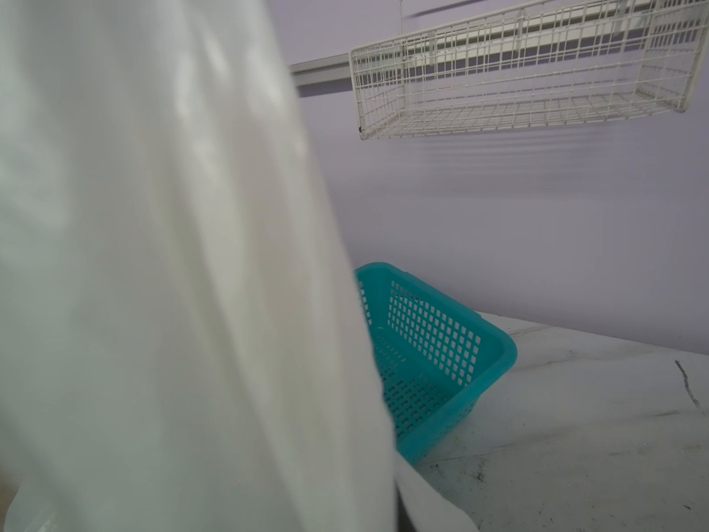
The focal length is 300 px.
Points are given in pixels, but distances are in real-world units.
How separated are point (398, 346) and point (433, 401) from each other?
0.103m

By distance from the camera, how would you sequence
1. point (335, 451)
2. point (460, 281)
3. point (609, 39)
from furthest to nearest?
point (460, 281) → point (609, 39) → point (335, 451)

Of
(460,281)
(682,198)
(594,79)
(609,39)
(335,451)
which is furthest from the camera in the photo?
(460,281)

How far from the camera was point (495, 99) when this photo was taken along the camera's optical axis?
0.389 meters

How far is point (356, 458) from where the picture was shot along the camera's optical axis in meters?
0.074

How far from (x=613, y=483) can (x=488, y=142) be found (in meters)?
0.394

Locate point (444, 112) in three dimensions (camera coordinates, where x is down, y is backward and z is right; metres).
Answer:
(-0.201, -0.413, 0.126)

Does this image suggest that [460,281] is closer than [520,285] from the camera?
No

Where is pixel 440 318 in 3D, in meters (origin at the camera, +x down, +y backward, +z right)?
(0.067, -0.411, 0.117)

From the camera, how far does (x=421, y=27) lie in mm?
386

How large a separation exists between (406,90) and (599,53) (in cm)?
22.2

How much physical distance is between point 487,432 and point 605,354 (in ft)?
0.713

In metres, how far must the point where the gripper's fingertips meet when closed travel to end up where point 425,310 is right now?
0.354

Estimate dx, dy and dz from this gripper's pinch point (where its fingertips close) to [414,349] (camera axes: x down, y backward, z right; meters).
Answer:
(0.072, -0.367, 0.093)

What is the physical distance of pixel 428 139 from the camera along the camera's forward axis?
0.458 metres

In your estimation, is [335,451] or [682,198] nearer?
[335,451]

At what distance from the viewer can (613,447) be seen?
33.1cm

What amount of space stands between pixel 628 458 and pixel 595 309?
0.209m

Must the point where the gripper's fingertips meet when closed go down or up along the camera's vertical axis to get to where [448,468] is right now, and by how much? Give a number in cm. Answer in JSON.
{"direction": "down", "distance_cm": 16.1}

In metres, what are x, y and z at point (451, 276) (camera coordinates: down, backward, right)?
(0.017, -0.550, 0.178)

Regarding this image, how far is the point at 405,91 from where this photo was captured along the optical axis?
0.428m

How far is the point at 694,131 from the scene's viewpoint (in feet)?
1.076

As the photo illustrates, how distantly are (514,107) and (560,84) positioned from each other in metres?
0.050

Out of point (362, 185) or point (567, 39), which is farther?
point (362, 185)

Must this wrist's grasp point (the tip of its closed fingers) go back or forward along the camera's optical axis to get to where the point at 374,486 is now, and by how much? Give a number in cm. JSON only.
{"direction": "back", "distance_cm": 3.0}

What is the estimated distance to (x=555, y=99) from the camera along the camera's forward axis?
1.173ft

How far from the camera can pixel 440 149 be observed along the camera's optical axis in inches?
17.99
